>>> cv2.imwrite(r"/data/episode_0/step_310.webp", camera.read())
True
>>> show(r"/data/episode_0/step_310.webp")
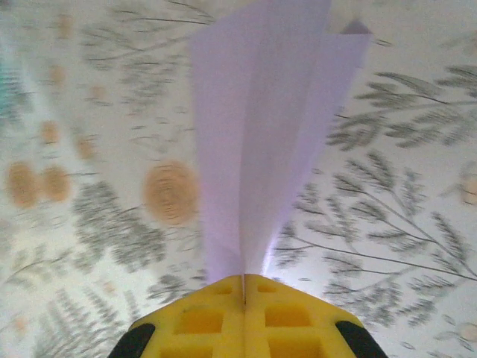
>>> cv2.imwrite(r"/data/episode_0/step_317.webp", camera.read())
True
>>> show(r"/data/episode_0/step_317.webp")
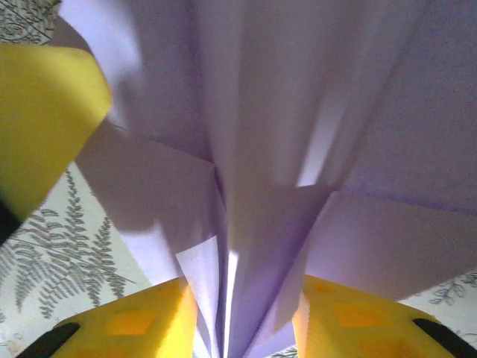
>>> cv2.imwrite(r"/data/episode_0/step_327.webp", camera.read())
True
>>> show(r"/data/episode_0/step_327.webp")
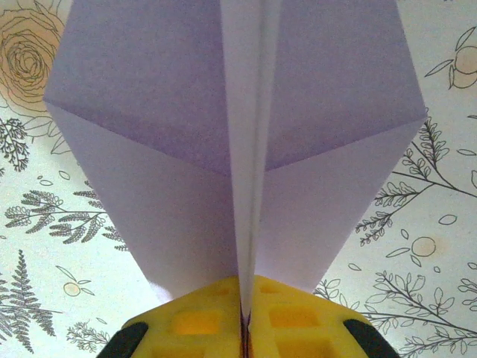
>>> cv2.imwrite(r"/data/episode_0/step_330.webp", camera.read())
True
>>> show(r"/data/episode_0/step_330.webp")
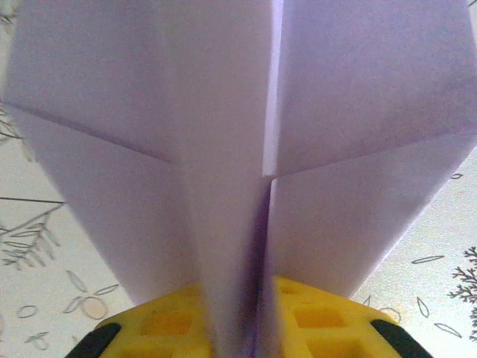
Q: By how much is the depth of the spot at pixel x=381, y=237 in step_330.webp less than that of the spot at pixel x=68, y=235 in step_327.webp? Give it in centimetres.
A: 4.7
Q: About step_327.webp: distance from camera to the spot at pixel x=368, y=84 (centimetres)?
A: 7.2
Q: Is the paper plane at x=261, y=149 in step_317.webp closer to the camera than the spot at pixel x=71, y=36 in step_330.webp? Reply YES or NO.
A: NO
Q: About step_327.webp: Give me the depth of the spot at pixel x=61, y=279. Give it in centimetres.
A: 14.1
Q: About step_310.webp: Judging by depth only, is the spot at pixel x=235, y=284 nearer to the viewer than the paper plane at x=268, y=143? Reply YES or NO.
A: YES
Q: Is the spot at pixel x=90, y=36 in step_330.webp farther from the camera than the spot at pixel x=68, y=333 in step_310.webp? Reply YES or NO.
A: NO
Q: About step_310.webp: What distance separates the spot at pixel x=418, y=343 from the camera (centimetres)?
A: 14.4
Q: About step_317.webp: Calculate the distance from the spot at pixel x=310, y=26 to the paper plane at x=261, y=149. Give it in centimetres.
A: 4.1
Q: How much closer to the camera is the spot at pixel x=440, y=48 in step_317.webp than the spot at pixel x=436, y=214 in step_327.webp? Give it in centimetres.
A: 3.4
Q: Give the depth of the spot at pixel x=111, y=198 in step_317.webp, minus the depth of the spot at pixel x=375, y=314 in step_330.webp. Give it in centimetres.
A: 6.3
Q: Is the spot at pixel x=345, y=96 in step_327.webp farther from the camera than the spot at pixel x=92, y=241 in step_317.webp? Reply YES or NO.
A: NO
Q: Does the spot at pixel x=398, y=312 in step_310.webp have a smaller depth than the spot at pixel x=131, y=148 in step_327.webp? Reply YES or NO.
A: NO
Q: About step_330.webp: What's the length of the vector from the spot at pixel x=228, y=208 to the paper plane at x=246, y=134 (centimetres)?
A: 2.3
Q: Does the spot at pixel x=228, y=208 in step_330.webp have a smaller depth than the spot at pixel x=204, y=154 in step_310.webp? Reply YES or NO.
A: YES
